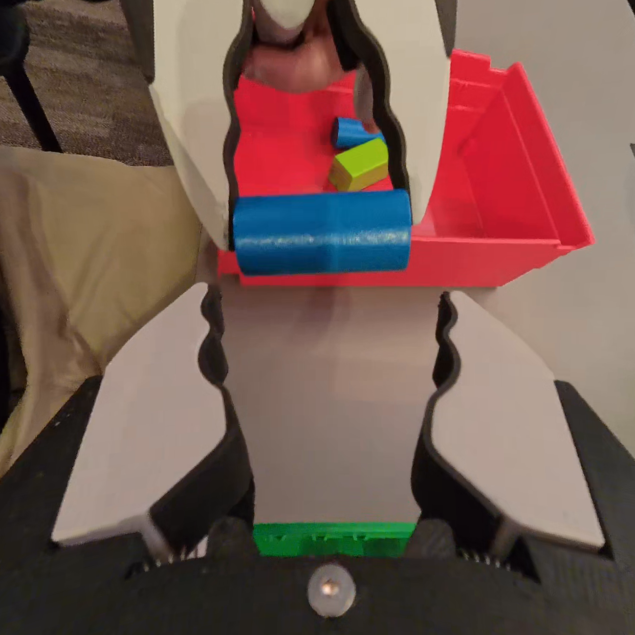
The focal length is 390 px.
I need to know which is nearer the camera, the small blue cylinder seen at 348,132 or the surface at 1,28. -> The surface at 1,28.
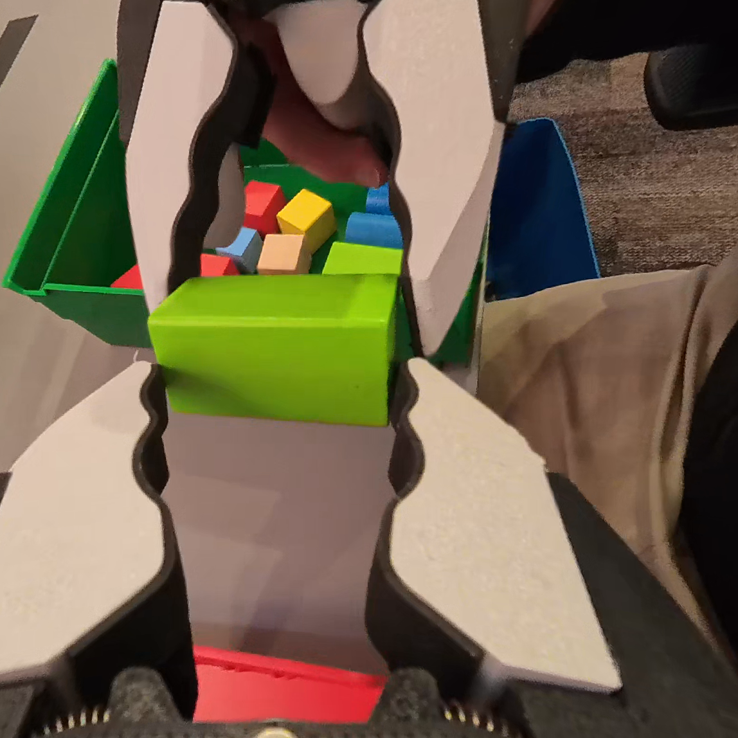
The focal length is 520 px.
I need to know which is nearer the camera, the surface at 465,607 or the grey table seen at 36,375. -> The surface at 465,607.
